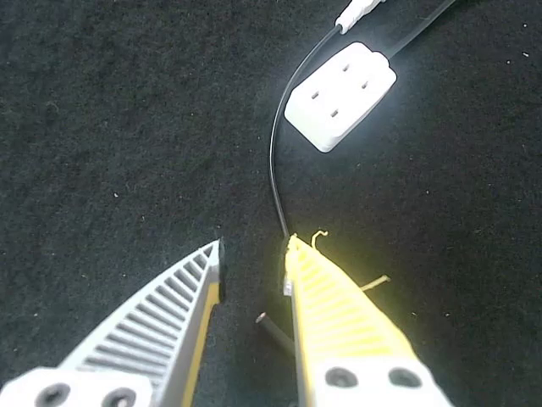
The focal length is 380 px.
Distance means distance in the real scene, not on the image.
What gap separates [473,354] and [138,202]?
154mm

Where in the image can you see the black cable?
[272, 162]

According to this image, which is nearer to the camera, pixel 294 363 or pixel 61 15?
pixel 294 363

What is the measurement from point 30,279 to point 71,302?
0.76 inches

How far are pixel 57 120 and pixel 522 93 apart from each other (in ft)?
0.76

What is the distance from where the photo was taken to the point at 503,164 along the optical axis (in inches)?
7.44

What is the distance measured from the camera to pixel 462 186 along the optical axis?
0.18m

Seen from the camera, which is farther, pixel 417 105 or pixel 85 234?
pixel 417 105

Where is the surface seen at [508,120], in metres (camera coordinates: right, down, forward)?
(0.126, -0.040, 0.197)

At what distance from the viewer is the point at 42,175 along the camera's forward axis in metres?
0.17

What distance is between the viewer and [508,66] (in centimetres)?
20.9

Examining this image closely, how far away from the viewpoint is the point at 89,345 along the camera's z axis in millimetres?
86

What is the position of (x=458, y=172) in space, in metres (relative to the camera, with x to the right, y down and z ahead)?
(0.094, -0.013, 0.185)

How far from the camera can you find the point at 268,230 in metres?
0.17

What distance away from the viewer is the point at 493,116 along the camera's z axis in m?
0.20

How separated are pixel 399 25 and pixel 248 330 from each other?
0.18 metres

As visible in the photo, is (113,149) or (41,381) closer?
(41,381)

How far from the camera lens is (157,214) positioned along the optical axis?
0.17 metres
